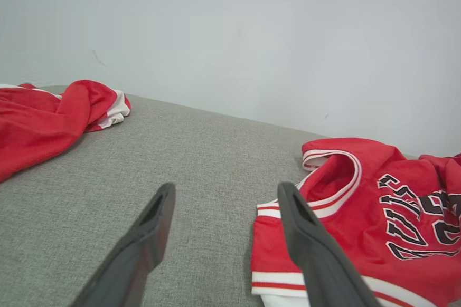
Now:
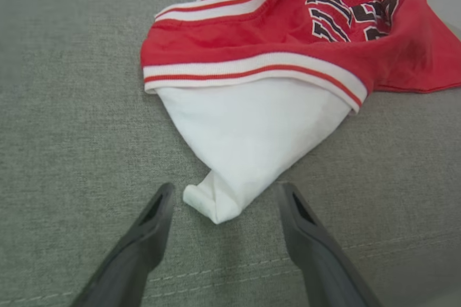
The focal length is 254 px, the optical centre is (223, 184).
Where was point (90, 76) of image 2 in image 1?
[207, 264]
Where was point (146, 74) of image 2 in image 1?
[254, 279]
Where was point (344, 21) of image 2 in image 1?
[414, 217]
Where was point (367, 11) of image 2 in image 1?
[434, 203]
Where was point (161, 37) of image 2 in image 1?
[266, 239]
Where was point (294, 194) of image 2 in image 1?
on the gripper
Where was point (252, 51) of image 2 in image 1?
hidden
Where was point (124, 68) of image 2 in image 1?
[233, 258]
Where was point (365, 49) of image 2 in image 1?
[441, 277]
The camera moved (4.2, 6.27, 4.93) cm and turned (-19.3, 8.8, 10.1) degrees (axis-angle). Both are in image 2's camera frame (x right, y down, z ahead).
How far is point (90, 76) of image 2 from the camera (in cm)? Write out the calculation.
Match in image 1: (207, 264)
Lens distortion: small
Without the rotation = (207, 264) rotated by (19.3, -8.8, -10.1) degrees = (175, 182)
Disparity in y = 182 - 76 = 106 px
Pixels from centre = 182 - 184 = -2 px
Depth = (focal length * move down - pixels from centre * move ahead) / disparity = (254 * 6.27 - (-2) * 4.93) / 106 = (1592.58 - (-9.86)) / 106 = 1602.44 / 106 = 15.1 cm
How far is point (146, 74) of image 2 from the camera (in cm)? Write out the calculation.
Match in image 1: (254, 279)
Lens distortion: small
Without the rotation = (254, 279) rotated by (19.3, -8.8, -10.1) degrees = (222, 186)
Disparity in y = 186 - 74 = 112 px
Pixels from centre = 186 - 184 = 2 px
Depth = (focal length * move down - pixels from centre * move ahead) / disparity = (254 * 6.27 - 2 * 4.93) / 112 = (1592.58 - 9.86) / 112 = 1582.72 / 112 = 14.1 cm
